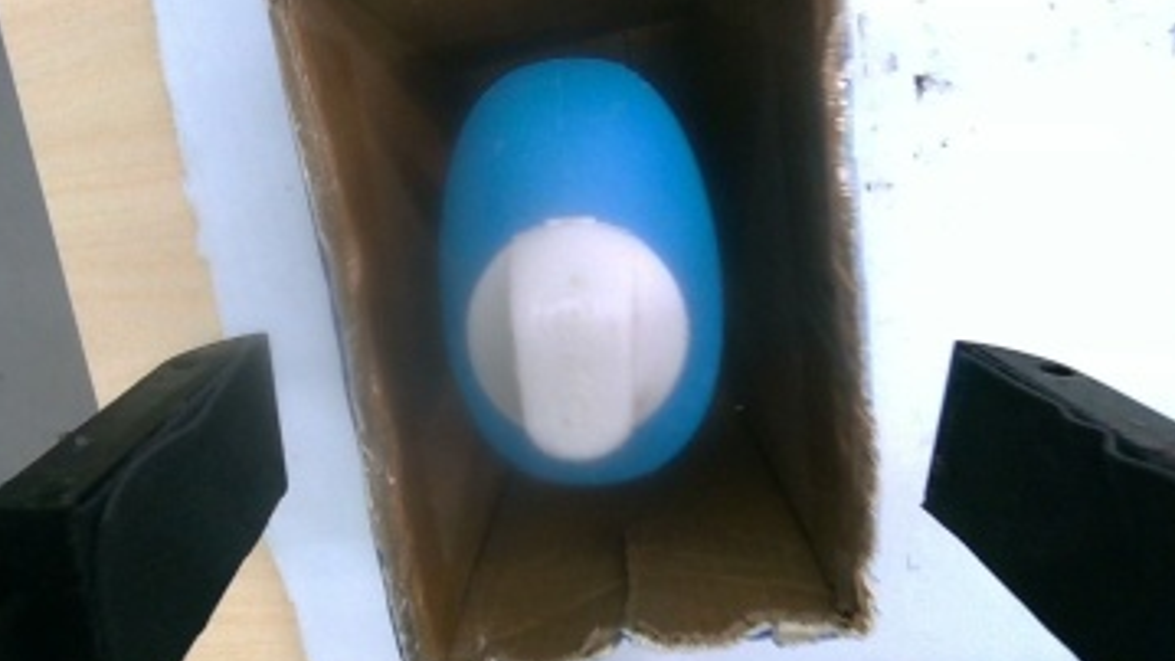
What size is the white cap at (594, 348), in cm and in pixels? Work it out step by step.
True span ~ 3.2 cm
Endpoints: (499, 253), (654, 408)
Span in the image = sqrt((654 - 499)**2 + (408 - 253)**2) = 219 px
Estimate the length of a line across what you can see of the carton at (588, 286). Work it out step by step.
True span ~ 9.6 cm
Endpoints: (337, 306), (853, 266)
Span in the image = sqrt((853 - 337)**2 + (306 - 266)**2) = 518 px
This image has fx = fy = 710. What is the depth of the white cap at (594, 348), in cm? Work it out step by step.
Depth = focal length * true span / span in the image = 710 * 3.2 / 219 = 10.4 cm
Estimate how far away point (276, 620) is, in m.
0.341
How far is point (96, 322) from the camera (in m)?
0.346
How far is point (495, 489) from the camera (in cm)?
21.7
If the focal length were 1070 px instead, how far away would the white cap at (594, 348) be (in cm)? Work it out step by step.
Depth = focal length * true span / span in the image = 1070 * 3.2 / 219 = 15.6 cm
